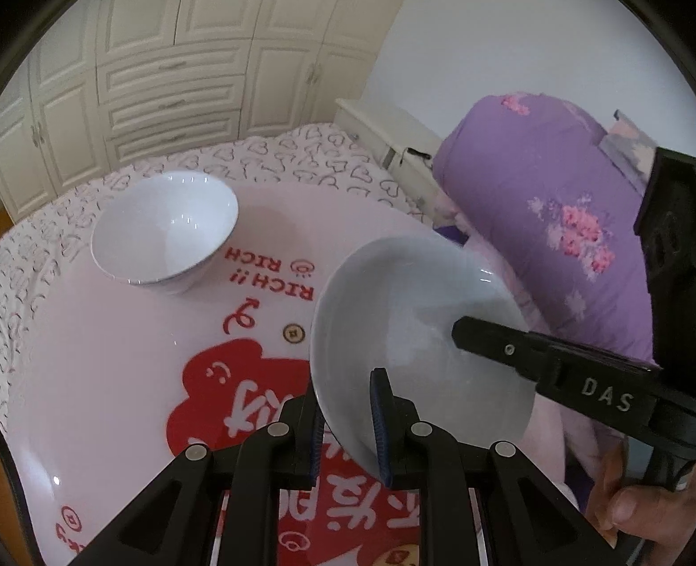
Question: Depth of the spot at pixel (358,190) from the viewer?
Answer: around 39.2 in

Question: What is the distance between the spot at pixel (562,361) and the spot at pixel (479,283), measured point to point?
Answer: around 3.4 in

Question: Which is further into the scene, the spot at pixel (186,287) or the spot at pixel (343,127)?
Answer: the spot at pixel (343,127)

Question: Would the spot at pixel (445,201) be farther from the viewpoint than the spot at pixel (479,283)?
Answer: yes

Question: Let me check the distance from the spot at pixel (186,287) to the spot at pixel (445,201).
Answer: around 24.2 in

